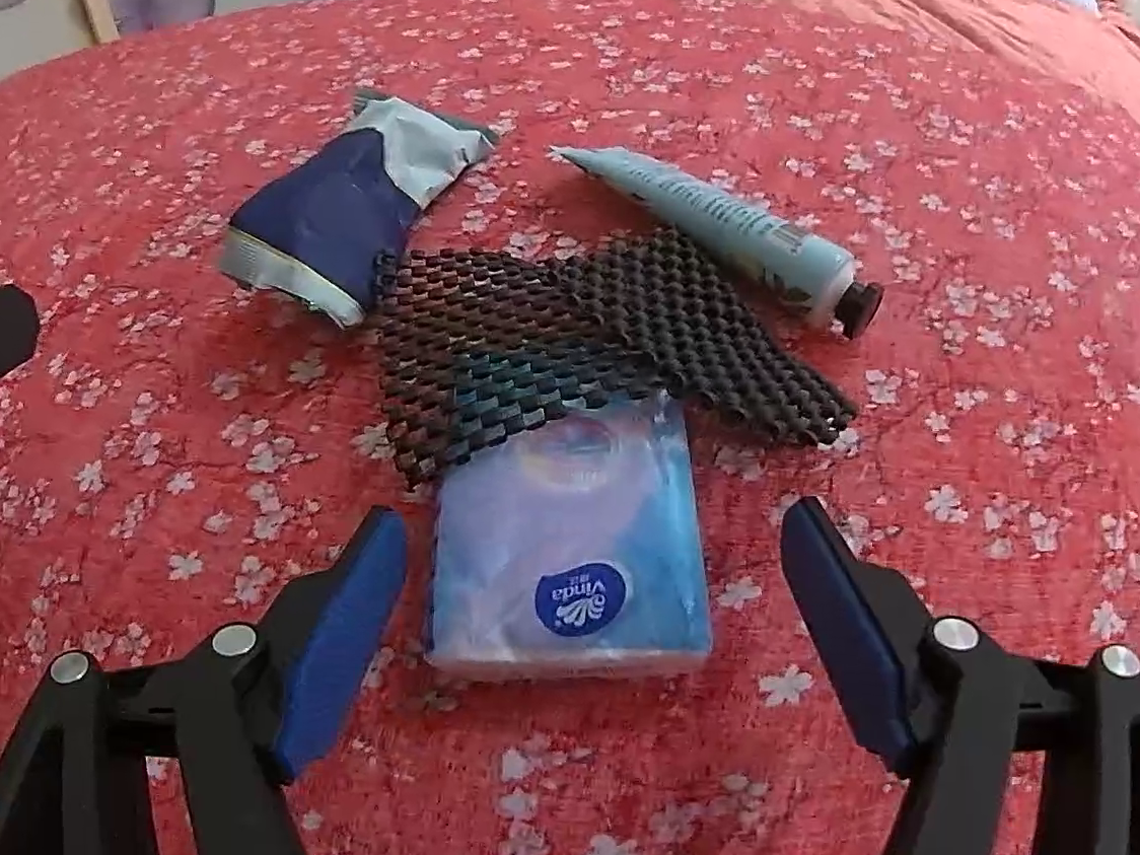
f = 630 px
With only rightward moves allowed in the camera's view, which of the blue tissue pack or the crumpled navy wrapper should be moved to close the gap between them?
The crumpled navy wrapper
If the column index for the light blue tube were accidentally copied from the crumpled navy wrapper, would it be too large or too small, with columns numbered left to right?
Too small
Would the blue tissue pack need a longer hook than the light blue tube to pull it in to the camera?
No
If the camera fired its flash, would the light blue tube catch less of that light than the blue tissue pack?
Yes
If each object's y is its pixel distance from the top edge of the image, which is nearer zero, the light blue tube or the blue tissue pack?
The light blue tube
